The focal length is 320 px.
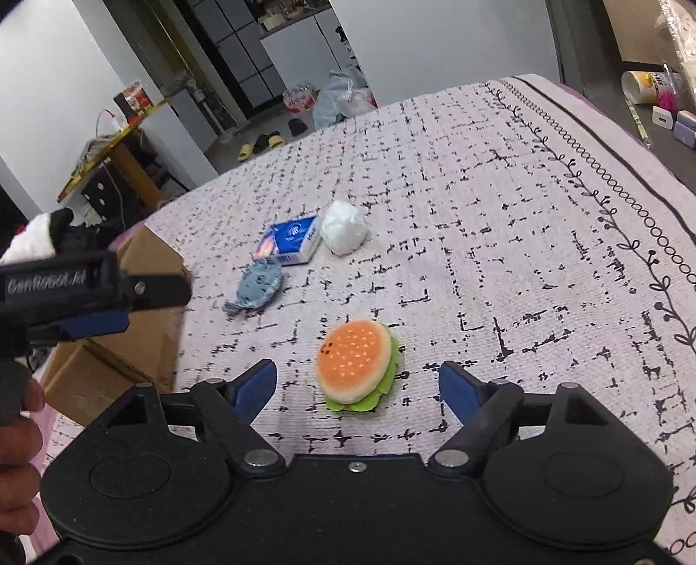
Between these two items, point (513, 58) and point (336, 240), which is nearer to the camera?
point (336, 240)

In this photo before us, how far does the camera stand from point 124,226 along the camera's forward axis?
1.279 metres

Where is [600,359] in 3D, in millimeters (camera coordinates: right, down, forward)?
(147, 44, 151)

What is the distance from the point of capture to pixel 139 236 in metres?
0.318

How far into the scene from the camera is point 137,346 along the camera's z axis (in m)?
0.242

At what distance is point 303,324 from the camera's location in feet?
0.877

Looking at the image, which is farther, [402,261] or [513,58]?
[513,58]

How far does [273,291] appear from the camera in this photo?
0.969 ft

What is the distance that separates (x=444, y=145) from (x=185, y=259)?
41.1 cm

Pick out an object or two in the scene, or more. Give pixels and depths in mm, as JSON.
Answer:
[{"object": "burger plush", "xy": [355, 363], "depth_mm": 194}, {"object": "box", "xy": [148, 322], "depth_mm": 272}]

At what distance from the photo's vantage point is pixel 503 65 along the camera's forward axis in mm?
1127

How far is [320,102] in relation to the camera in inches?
62.57

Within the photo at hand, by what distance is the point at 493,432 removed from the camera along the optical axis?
0.210 ft

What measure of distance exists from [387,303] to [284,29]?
8.984ft

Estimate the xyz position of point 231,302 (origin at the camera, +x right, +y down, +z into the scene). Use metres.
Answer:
(-0.133, 0.017, 0.327)

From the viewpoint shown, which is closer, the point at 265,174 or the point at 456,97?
the point at 456,97

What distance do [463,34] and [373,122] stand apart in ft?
3.602

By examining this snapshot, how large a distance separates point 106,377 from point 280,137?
89.09 inches
